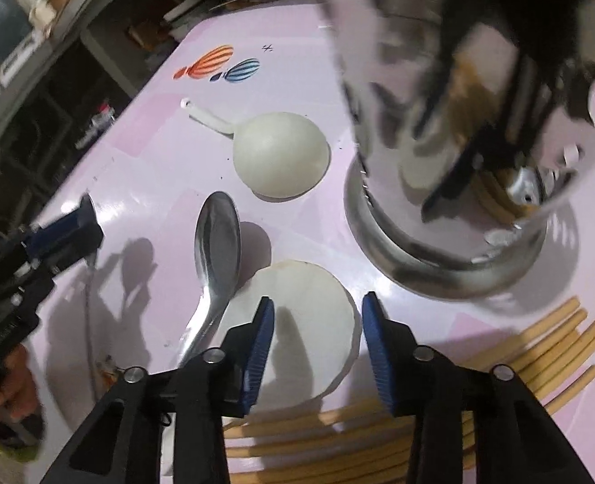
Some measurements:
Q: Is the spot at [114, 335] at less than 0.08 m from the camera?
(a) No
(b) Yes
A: a
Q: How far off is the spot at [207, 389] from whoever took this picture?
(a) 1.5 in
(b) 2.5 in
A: b
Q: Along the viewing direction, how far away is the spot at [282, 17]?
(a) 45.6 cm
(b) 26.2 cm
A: b
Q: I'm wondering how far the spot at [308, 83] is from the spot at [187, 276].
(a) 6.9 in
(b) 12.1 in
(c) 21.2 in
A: a
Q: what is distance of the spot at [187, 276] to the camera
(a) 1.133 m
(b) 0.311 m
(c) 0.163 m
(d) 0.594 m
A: c
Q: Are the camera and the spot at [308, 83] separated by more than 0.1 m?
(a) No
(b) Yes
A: b
